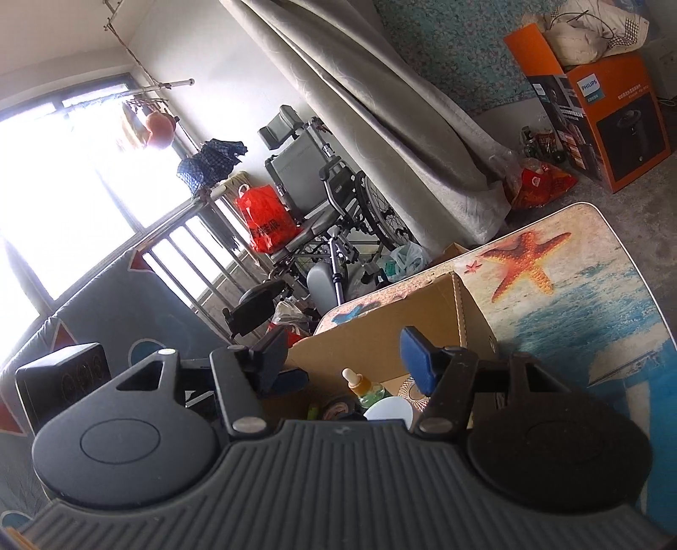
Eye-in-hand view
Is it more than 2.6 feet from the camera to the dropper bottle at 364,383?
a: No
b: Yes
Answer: a
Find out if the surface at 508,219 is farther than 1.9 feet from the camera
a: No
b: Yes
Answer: b
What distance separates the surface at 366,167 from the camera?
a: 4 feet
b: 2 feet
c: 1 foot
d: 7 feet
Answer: a
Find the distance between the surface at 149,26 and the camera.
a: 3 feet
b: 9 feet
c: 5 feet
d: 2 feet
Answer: c
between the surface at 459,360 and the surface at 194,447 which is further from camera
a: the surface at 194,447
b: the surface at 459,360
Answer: b
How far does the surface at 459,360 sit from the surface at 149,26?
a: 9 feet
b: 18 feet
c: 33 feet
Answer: a
